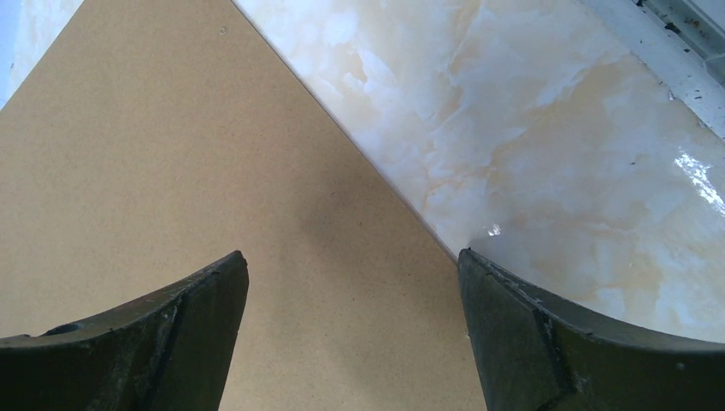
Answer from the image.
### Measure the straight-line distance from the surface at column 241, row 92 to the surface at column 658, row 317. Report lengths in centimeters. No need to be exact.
21

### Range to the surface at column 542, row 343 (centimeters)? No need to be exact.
8

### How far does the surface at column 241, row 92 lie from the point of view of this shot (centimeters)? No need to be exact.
20

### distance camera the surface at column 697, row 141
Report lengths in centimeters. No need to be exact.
11

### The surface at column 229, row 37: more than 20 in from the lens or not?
No.

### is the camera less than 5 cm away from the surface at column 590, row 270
No.

